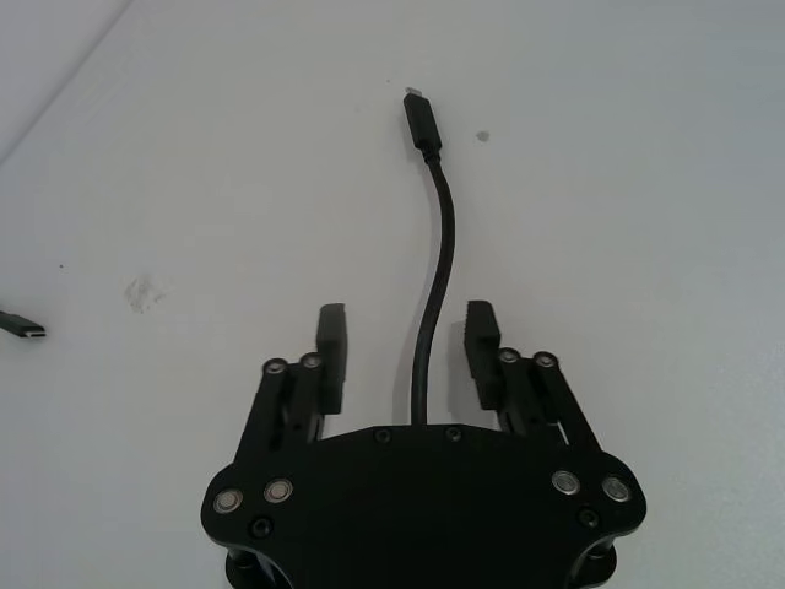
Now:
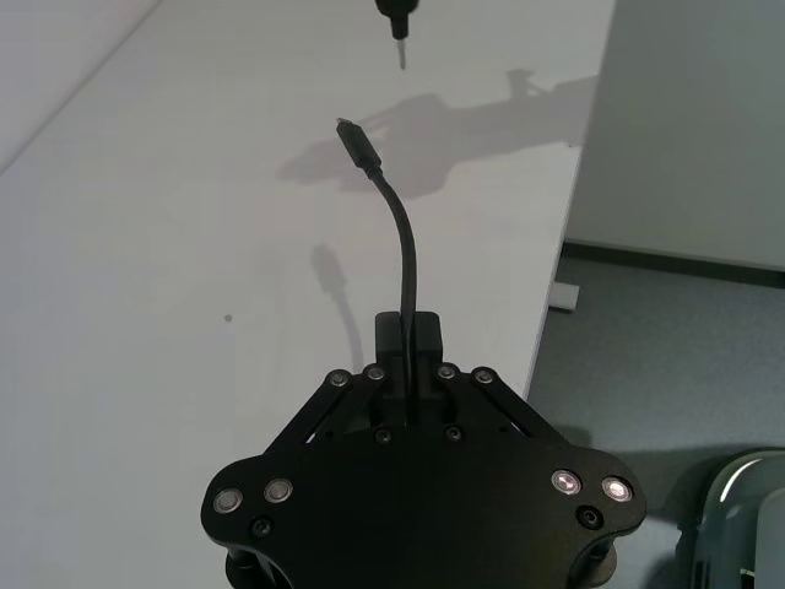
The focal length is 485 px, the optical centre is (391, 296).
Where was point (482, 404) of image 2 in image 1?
on the gripper
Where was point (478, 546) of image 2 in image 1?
on the gripper
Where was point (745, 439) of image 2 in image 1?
out of view
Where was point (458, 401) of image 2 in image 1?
on the gripper
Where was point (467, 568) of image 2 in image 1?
on the gripper
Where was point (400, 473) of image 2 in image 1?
on the gripper
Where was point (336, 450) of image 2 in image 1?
on the gripper
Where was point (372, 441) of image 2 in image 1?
on the gripper
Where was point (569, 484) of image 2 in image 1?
on the gripper
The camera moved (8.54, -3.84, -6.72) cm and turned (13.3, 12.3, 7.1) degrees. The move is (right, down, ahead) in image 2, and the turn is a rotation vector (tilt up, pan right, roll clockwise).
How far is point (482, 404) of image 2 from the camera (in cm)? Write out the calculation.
Same point in image 1: it moves with the camera, so can't triangulate
Depth by eye: about 13.9 cm
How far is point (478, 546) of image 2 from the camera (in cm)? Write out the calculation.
Same point in image 1: it moves with the camera, so can't triangulate
Depth by eye: about 8.9 cm
